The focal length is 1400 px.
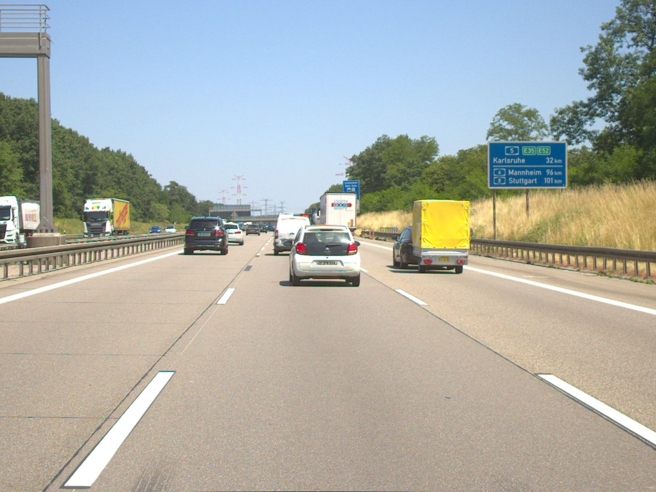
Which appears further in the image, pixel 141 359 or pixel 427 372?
pixel 141 359

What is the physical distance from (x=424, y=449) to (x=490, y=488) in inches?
49.1

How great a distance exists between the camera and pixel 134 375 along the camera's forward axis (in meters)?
13.2

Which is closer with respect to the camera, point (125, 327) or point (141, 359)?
point (141, 359)

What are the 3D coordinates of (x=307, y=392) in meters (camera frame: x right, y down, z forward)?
(-0.18, 1.27, 12.19)

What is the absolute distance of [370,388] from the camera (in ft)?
40.6

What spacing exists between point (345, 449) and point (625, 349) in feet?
27.2

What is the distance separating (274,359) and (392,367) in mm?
1413

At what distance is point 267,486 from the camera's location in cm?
789

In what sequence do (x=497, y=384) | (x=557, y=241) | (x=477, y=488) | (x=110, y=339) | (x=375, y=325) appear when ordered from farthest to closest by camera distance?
(x=557, y=241) > (x=375, y=325) > (x=110, y=339) > (x=497, y=384) > (x=477, y=488)

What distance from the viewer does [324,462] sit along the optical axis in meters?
8.69

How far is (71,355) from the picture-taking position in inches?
593

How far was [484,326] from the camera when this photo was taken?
20.1 m

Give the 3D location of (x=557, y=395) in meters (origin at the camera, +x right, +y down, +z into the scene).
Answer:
(1.98, 1.28, 12.15)

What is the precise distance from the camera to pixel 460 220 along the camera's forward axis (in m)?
41.7

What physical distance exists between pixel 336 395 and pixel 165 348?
4.53 meters

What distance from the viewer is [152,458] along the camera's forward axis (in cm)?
883

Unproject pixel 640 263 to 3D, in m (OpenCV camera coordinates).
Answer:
(9.53, 0.53, 43.03)

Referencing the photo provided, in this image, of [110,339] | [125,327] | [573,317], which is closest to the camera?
[110,339]

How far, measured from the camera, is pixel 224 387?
495 inches

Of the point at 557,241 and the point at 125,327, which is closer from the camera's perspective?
the point at 125,327

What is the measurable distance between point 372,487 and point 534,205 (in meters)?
73.2

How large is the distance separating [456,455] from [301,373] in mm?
4774
